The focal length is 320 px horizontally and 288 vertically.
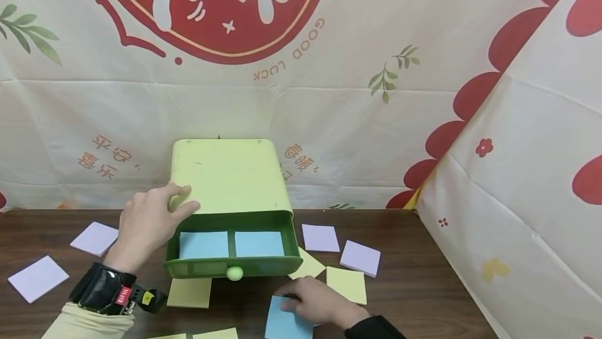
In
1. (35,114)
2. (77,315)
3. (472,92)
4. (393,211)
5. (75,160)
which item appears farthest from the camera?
(393,211)

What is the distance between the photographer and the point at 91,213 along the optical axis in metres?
0.647

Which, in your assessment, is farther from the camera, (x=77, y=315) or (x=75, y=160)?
(x=75, y=160)

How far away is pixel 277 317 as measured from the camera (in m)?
0.517

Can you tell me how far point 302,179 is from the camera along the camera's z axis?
74.2 centimetres

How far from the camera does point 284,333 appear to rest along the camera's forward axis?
1.666ft

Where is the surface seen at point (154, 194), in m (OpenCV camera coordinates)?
(-0.194, 0.036, 0.401)

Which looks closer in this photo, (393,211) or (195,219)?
(195,219)

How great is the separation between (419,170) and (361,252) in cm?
25.0

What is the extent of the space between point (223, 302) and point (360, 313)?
0.835 feet

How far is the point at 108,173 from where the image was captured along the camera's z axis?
60.2 cm

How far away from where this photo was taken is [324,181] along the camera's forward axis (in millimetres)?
761

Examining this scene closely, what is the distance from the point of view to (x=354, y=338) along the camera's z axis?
0.421 meters

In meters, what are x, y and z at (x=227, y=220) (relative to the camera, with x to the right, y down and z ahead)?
(-0.117, 0.092, 0.500)

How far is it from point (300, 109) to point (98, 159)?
0.405m

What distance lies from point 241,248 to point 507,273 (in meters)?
0.576

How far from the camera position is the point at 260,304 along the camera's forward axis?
0.579 metres

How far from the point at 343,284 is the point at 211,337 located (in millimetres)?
280

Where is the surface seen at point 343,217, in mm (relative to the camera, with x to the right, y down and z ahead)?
(101, 129, 800)

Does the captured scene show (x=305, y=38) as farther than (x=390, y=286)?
No

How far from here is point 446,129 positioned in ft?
2.408

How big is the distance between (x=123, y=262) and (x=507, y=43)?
0.685 m

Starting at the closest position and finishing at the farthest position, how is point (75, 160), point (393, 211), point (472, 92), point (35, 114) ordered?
point (35, 114)
point (75, 160)
point (472, 92)
point (393, 211)
